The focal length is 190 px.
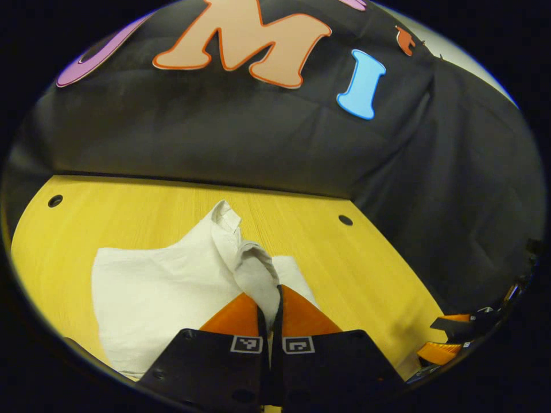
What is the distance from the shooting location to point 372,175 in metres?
0.629

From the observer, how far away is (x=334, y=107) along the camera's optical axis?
0.398 meters

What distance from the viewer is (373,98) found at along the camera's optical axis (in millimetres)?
393

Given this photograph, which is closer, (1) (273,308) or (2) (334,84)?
(1) (273,308)

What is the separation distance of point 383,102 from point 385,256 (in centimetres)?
53.9

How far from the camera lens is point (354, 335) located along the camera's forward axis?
0.197 ft

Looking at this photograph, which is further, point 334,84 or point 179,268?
point 334,84

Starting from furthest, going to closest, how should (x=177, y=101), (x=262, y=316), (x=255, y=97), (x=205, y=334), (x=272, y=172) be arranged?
(x=272, y=172)
(x=255, y=97)
(x=177, y=101)
(x=262, y=316)
(x=205, y=334)

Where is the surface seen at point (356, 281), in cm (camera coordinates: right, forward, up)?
(18.0, 34.8, -18.9)

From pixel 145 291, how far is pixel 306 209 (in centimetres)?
47.3

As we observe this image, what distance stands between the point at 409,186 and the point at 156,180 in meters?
0.940

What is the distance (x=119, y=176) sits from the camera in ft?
1.164

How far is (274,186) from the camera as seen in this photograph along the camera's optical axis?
54.2cm

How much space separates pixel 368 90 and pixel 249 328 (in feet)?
1.992

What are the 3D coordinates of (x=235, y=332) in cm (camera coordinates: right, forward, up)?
(-2.1, 7.2, -7.4)

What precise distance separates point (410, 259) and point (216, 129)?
3.224 feet

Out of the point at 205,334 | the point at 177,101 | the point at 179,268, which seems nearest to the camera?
the point at 205,334

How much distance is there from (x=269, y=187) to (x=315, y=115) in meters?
0.272

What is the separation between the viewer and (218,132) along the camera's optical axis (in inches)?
14.44

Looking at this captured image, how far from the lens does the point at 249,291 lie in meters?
0.117

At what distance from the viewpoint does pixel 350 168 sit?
22.55 inches

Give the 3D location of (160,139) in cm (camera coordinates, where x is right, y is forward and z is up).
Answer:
(-25.6, 32.6, 17.1)

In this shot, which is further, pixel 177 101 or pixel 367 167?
pixel 367 167
